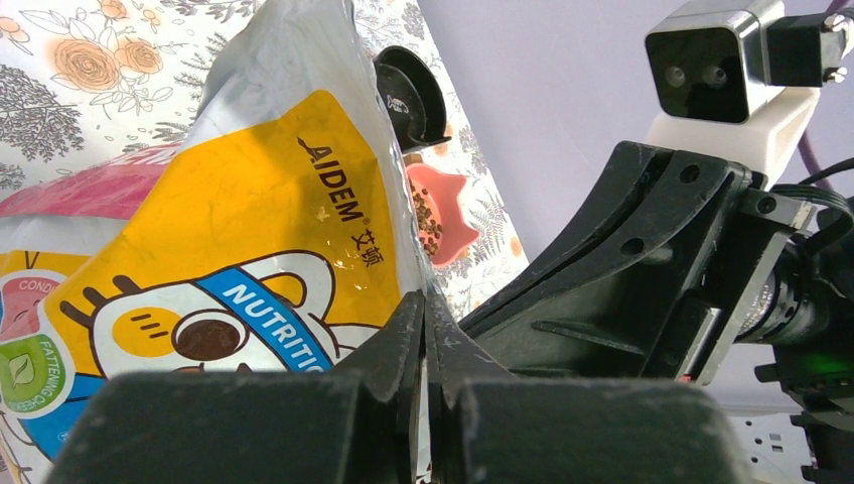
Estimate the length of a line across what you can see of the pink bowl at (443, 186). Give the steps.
Actual size ≈ 11.2 cm
Edges: (434, 168), (458, 255)
Size in the image = √((458 - 434)² + (255 - 168)²) = 90 px
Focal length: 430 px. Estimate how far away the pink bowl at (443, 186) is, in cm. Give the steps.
Distance from the camera = focal length × actual size / size in the image = 430 × 11.2 / 90 = 53.5 cm
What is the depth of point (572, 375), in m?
0.171
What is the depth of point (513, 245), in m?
0.769
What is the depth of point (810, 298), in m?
0.193
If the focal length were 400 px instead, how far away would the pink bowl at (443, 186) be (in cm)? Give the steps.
Distance from the camera = focal length × actual size / size in the image = 400 × 11.2 / 90 = 49.8 cm
